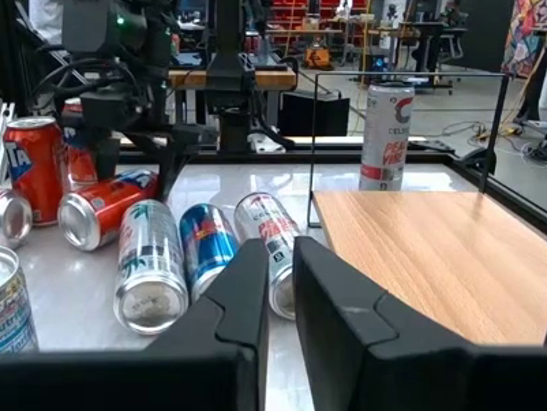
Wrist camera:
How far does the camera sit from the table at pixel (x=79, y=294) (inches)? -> That's 15.3 inches.
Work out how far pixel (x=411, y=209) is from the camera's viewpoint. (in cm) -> Somewhere near 48.2 centimeters.
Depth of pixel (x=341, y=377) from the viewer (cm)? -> 7.0 centimeters or so.
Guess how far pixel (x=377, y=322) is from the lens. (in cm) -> Close to 6.6 centimeters.
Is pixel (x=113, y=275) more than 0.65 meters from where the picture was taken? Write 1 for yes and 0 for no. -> 0
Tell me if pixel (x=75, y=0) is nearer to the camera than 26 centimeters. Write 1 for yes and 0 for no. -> 0
